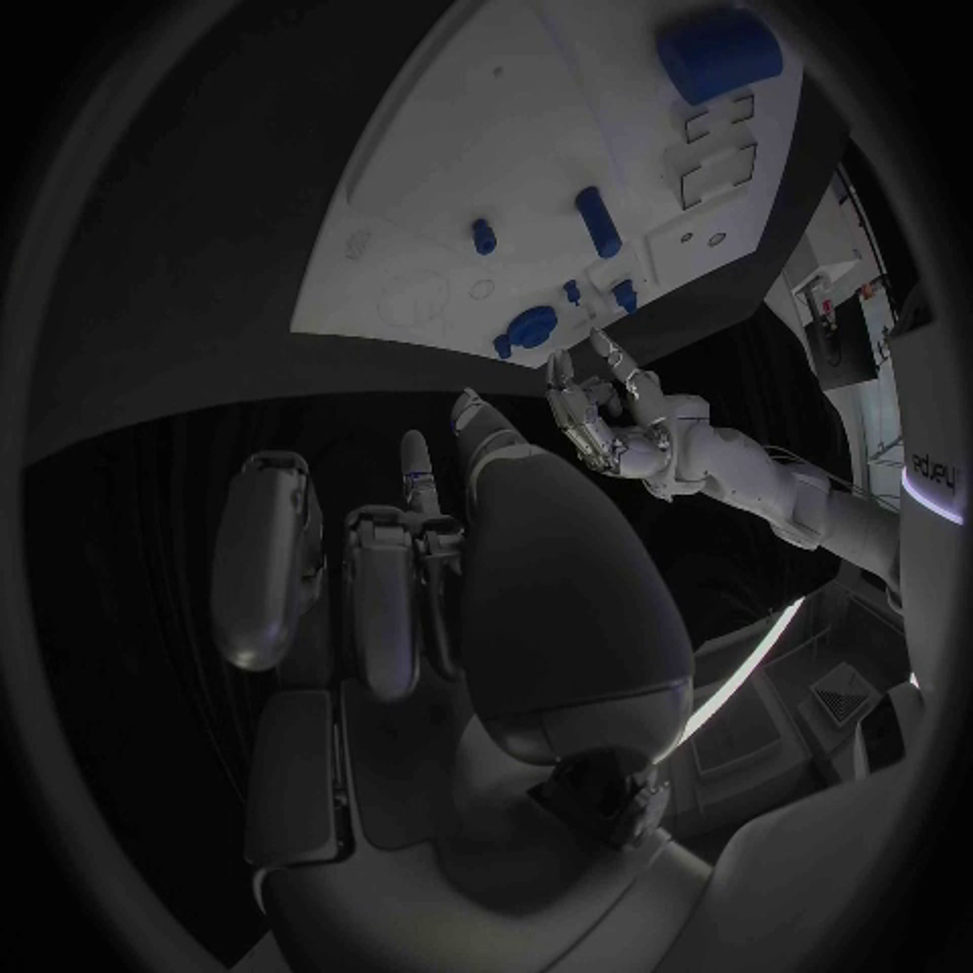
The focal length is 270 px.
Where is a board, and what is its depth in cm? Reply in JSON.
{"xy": [426, 203], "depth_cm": 11.5}
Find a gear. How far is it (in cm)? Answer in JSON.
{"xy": [534, 327], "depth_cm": 28.6}
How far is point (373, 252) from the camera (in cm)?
14.6
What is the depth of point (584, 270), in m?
0.229
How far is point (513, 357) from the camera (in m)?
0.398
